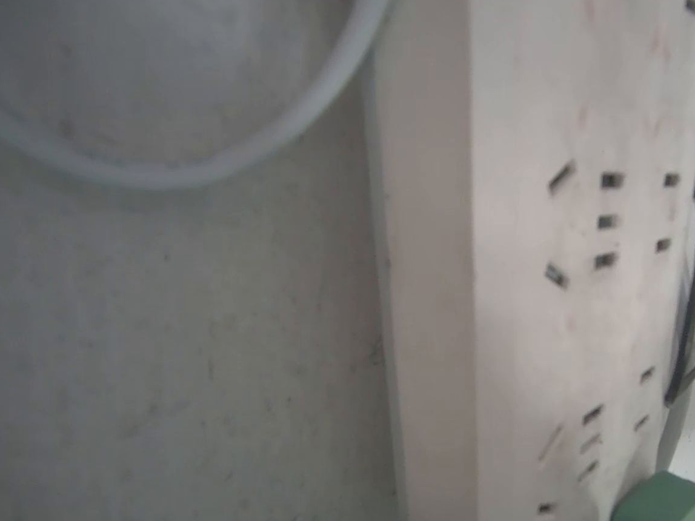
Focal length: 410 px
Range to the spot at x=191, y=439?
About 78 mm.

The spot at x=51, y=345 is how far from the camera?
About 67 mm.

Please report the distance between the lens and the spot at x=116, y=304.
About 69 mm.

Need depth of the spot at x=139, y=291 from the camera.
About 70 mm.

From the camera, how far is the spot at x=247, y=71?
About 69 mm.

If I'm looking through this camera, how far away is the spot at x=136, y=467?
About 75 mm.

